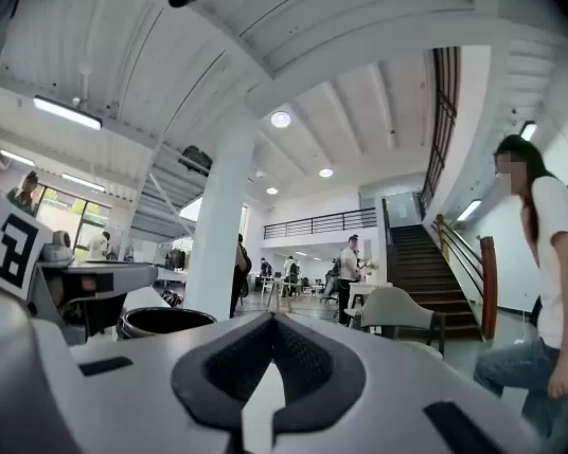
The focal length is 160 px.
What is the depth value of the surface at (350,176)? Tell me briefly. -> The camera is 21.6 feet from the surface at (350,176).
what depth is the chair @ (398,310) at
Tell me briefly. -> Around 2.8 feet.
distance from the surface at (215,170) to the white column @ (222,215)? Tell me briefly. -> approx 1.2 feet
